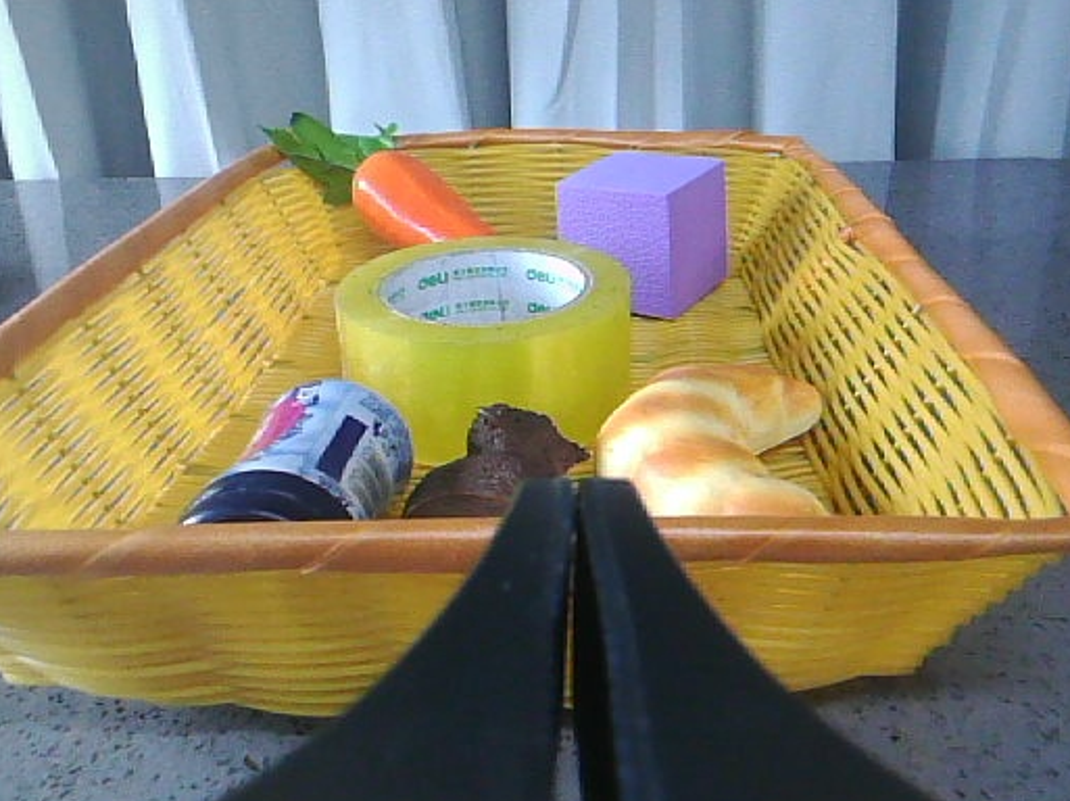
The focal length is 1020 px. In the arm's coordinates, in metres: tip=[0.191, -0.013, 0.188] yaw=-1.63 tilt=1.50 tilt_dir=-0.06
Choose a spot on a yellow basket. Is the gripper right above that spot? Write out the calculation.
Yellow basket: pixel (71, 432)
Spot straight below the gripper: below the image
Error right in the image ≈ -0.154 m
Error up in the image ≈ 0.170 m
Image right, in the arm's axes = (cos(yaw), sin(yaw)) = (cos(-1.63), sin(-1.63)) = (-0.059, -0.998)
Image up, in the arm's axes = (-sin(yaw), cos(yaw)) = (0.998, -0.059)
Move = error right · image right + error up · image up = -0.154 · (-0.059, -0.998) + 0.170 · (0.998, -0.059) = (0.179, 0.144) m
New position = tip + move = (0.191, -0.013) + (0.179, 0.144) = (0.370, 0.131) m
Distance to move = √(0.179² + 0.144²) = 0.230 m
Lined up (within 0.02 m)? 0.230 ≥ 0.02, so no
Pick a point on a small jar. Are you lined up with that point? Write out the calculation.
Small jar: pixel (326, 453)
Spot straight below the gripper: below the image
Error right in the image ≈ -0.073 m
Error up in the image ≈ 0.146 m
Image right, in the arm's axes = (cos(yaw), sin(yaw)) = (cos(-1.63), sin(-1.63)) = (-0.059, -0.998)
Image up, in the arm's axes = (-sin(yaw), cos(yaw)) = (0.998, -0.059)
Move = error right · image right + error up · image up = -0.073 · (-0.059, -0.998) + 0.146 · (0.998, -0.059) = (0.150, 0.064) m
New position = tip + move = (0.191, -0.013) + (0.150, 0.064) = (0.341, 0.051) m
Distance to move = √(0.150² + 0.064²) = 0.163 m
Lined up (within 0.02 m)? 0.163 ≥ 0.02, so no
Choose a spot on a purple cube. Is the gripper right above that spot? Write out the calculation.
Purple cube: pixel (643, 207)
Spot straight below the gripper: below the image
Error right in the image ≈ 0.025 m
Error up in the image ≈ 0.336 m
Image right, in the arm's axes = (cos(yaw), sin(yaw)) = (cos(-1.63), sin(-1.63)) = (-0.059, -0.998)
Image up, in the arm's axes = (-sin(yaw), cos(yaw)) = (0.998, -0.059)
Move = error right · image right + error up · image up = 0.025 · (-0.059, -0.998) + 0.336 · (0.998, -0.059) = (0.334, -0.045) m
New position = tip + move = (0.191, -0.013) + (0.334, -0.045) = (0.525, -0.058) m
Distance to move = √(0.334² + (-0.045)²) = 0.337 m
Lined up (within 0.02 m)? 0.337 ≥ 0.02, so no
